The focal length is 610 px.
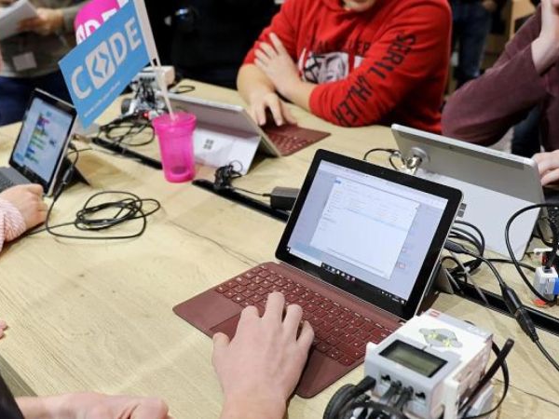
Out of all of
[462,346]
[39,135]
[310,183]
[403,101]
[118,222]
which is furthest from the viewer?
[403,101]

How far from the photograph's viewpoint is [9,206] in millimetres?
1285

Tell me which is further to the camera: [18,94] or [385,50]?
[18,94]

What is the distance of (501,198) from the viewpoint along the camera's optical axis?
3.73ft

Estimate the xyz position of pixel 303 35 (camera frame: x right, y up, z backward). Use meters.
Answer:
(0.08, 0.59, -2.08)

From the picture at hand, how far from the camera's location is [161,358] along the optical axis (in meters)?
0.90

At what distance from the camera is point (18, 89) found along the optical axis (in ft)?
8.01

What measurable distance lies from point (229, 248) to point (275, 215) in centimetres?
16

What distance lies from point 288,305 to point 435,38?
1149 mm

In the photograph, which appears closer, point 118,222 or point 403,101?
point 118,222

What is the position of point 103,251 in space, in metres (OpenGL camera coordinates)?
(-0.35, -0.08, -1.21)

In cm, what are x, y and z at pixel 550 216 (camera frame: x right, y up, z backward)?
(49, -1, -113)

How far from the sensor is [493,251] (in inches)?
45.0

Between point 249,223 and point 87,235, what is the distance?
1.12ft

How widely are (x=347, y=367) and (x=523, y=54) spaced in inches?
37.2

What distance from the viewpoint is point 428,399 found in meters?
0.63

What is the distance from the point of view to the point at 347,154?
1600 millimetres

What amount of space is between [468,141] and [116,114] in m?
1.13

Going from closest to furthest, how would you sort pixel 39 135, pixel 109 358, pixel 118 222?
pixel 109 358
pixel 118 222
pixel 39 135

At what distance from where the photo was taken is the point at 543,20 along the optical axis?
1.43 m

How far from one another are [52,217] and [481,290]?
0.92 meters

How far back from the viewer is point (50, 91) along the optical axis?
2500 millimetres

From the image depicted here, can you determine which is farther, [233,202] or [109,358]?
[233,202]
